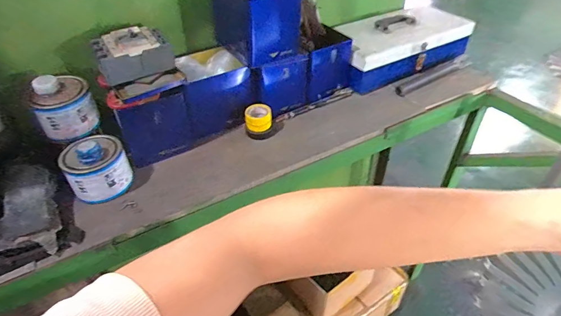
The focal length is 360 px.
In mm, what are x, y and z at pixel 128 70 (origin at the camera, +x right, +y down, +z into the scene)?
(-286, -165, 683)

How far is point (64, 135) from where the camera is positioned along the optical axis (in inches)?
26.33

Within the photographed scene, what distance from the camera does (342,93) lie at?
3.027ft

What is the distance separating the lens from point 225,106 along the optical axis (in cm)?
80.1

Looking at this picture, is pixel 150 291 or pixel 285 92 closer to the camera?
pixel 150 291

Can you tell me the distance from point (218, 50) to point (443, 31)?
0.623 metres

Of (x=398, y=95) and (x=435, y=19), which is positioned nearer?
(x=398, y=95)

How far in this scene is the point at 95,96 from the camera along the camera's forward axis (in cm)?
68.3

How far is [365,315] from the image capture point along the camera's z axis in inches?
52.95

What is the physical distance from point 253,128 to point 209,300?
57.0 centimetres

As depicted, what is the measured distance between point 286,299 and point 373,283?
1.128ft

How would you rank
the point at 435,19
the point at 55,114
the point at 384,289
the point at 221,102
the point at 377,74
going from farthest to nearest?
1. the point at 384,289
2. the point at 435,19
3. the point at 377,74
4. the point at 221,102
5. the point at 55,114

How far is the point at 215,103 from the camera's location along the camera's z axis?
785 millimetres

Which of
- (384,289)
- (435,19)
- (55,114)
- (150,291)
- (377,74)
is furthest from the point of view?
(384,289)

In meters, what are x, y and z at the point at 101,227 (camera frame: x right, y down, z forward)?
(-0.312, 0.120, 0.635)

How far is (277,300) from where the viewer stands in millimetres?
1228

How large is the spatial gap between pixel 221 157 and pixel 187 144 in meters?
0.087

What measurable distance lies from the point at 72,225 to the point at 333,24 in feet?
2.634

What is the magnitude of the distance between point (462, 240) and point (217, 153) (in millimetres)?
584

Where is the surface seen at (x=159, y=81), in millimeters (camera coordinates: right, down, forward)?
(-235, -148, 703)

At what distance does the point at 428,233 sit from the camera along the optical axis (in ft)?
0.821

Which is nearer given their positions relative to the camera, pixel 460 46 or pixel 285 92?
pixel 285 92

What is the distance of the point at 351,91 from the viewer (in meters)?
0.926
